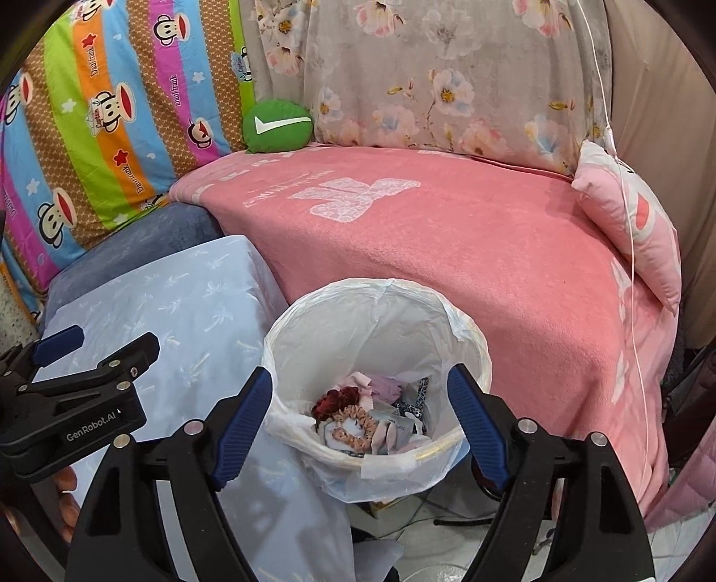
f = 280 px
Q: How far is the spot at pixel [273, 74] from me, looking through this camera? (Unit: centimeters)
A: 96.7 cm
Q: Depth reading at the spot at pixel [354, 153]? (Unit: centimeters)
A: 92.0 cm
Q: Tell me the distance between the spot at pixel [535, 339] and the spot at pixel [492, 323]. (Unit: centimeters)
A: 6.2 cm
